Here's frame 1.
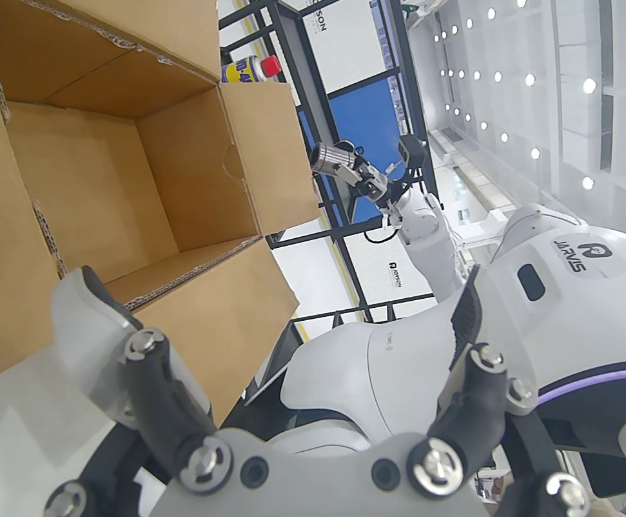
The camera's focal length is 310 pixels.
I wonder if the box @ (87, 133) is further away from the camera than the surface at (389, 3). No
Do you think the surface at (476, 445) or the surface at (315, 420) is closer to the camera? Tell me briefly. The surface at (476, 445), by the look of it.
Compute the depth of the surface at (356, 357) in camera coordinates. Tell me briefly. 53.3 cm from the camera.
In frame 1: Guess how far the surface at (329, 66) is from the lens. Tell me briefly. The camera is 274.1 cm from the surface at (329, 66).
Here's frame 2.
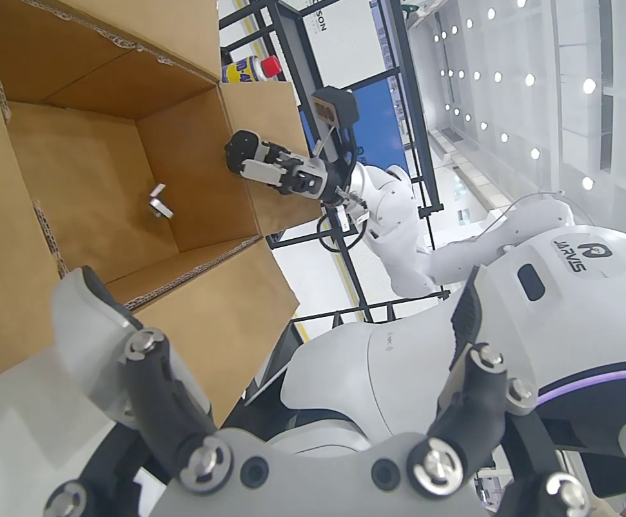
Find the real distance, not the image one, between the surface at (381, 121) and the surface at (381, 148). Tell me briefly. 26.1 cm or so.
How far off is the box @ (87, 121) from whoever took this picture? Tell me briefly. 39.1 cm or so.
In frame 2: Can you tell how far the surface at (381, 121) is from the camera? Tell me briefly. It's 299.8 cm away.
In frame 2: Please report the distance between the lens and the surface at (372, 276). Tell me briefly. 370.9 cm.
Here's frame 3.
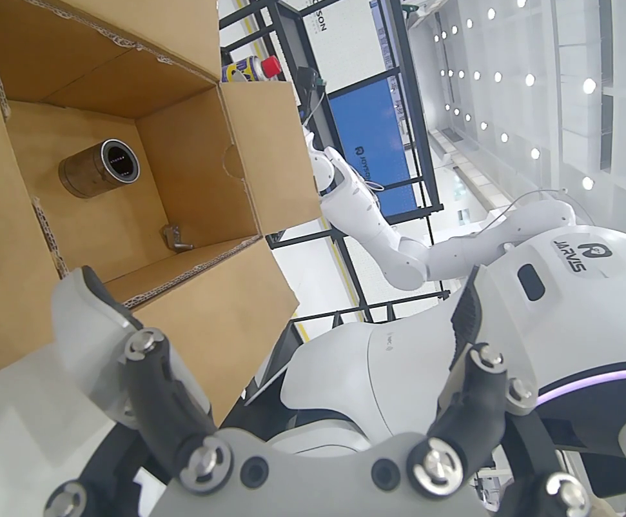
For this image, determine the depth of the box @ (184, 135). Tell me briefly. Approximately 46.0 cm.
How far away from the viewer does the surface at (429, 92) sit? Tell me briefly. Roughly 608.4 cm from the viewpoint.
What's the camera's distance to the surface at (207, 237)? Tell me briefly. 49.7 cm or so.
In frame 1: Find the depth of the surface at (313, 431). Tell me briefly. It's about 52.7 cm away.
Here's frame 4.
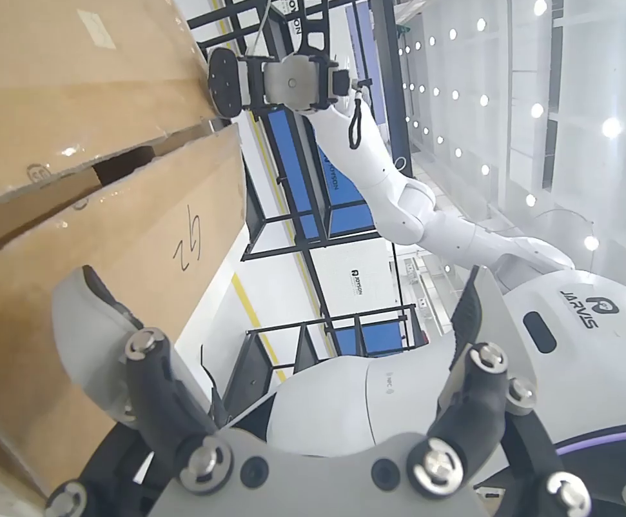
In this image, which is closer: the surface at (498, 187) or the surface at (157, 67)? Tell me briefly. Looks like the surface at (157, 67).
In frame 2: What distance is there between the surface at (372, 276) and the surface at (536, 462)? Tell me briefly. Roughly 370.8 cm in a straight line.
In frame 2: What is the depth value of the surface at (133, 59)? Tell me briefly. Roughly 31.3 cm from the viewpoint.
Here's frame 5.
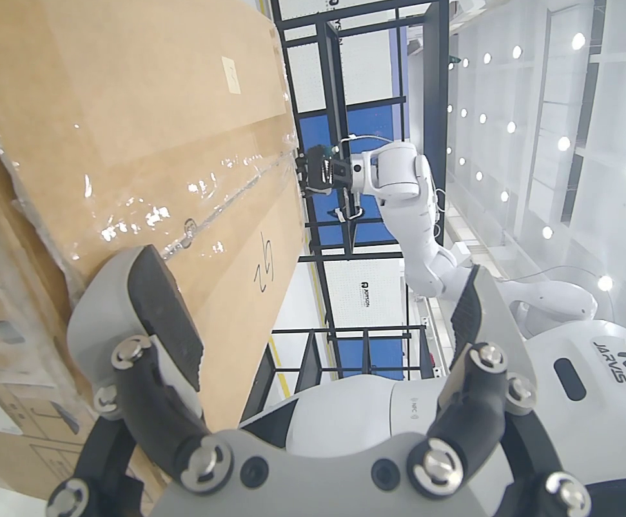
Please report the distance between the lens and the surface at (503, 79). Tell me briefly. 455.8 cm from the camera.
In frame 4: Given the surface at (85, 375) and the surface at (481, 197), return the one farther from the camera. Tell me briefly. That's the surface at (481, 197).
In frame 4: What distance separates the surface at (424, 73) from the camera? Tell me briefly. The camera is 554.7 cm from the surface at (424, 73).
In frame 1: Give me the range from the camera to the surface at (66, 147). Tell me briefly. Maybe 35.5 cm.
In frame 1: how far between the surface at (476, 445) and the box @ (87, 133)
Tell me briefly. About 49.7 cm.
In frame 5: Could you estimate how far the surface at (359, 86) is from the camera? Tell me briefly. Its depth is about 282.6 cm.
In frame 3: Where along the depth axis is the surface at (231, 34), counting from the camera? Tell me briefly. Somewhere near 221.8 cm.
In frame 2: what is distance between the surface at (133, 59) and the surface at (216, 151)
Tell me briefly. I'd say 15.7 cm.
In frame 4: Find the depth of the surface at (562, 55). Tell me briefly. The surface at (562, 55) sits about 329.8 cm away.
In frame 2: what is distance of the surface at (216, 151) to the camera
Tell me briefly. About 45.5 cm.
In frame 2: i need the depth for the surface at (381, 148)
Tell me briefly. I'd say 312.6 cm.
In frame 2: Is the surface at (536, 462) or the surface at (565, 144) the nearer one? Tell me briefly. The surface at (536, 462), it seems.
